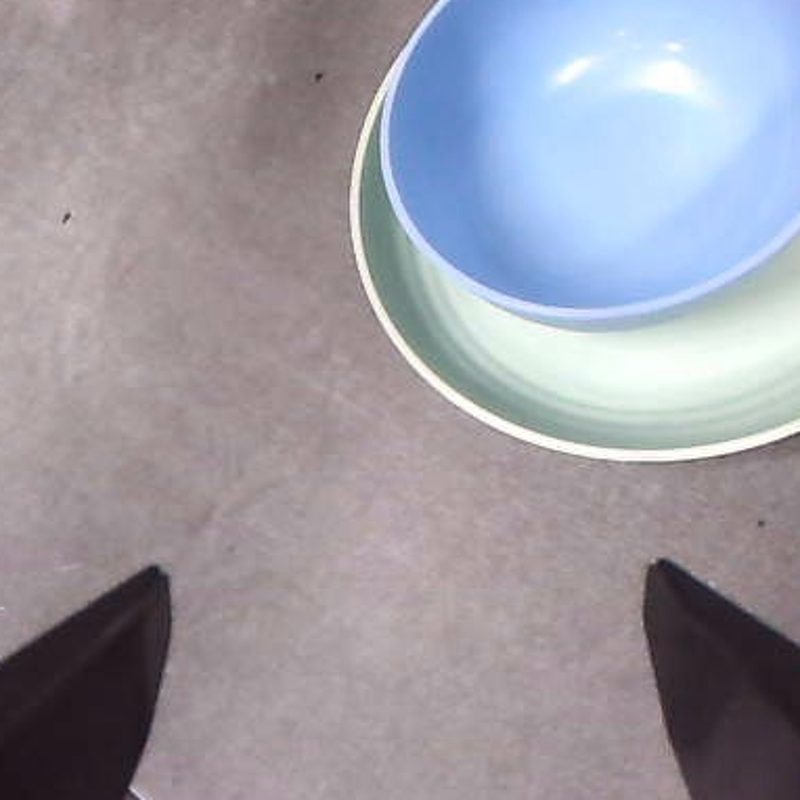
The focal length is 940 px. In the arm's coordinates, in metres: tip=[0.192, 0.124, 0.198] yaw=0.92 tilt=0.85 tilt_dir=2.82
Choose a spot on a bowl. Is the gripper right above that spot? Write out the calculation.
Bowl: pixel (625, 103)
Spot straight below the gripper: (610, 703)
Error right in the image ≈ 0.022 m
Error up in the image ≈ 0.202 m
Image right, in the arm's axes = (cos(yaw), sin(yaw)) = (cos(0.92), sin(0.92)) = (0.606, 0.796)
Image up, in the arm's axes = (-sin(yaw), cos(yaw)) = (-0.796, 0.606)
Move = error right × image right + error up × image up = 0.022 × (0.606, 0.796) + 0.202 × (-0.796, 0.606) = (-0.147, 0.140) m
Goal = tip + move = (0.192, 0.124) + (-0.147, 0.140) = (0.045, 0.264) m
Distance to move = √((-0.147)² + 0.140²) = 0.203 m
Lined up (within 0.02 m)? 0.203 ≥ 0.02, so no
